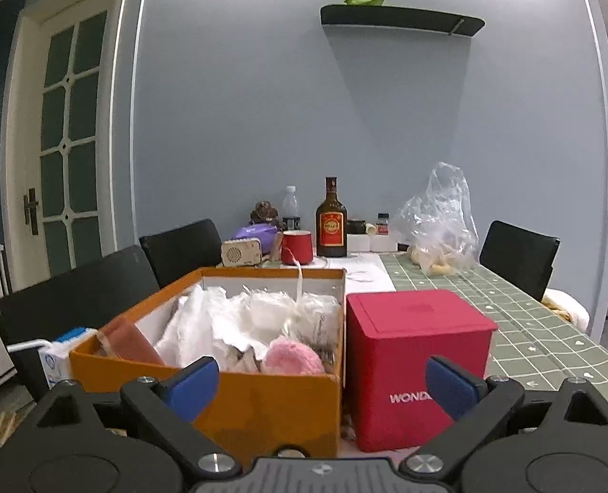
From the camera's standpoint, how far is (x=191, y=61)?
3.936 feet

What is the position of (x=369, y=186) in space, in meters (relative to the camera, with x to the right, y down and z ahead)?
(0.230, -0.215, 1.236)

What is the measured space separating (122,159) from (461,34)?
141.0 centimetres

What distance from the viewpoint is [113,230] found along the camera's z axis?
132.6cm

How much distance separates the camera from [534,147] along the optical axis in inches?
45.47

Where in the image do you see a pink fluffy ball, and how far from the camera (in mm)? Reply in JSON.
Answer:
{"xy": [294, 358], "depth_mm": 292}

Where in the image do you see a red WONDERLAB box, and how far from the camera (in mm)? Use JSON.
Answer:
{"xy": [415, 353], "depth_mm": 255}

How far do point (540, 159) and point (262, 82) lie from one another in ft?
3.64

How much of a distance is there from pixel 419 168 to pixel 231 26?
89.7cm

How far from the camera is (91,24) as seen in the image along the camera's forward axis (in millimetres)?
1295

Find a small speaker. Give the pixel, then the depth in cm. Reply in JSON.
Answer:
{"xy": [242, 253], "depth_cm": 99.9}

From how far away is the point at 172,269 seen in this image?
0.83m

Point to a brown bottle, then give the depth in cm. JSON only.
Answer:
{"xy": [331, 225], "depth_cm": 108.7}

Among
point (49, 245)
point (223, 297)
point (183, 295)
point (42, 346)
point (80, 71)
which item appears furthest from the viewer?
point (49, 245)

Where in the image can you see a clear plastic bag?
(439,225)

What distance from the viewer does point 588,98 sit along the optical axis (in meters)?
1.08

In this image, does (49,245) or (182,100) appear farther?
(49,245)

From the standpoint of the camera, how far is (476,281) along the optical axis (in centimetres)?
79.9

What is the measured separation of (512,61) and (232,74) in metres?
1.09

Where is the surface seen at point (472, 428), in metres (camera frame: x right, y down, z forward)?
(0.038, 0.041, 0.067)

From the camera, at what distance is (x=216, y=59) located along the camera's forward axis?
3.911 ft

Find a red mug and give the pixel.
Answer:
(297, 248)
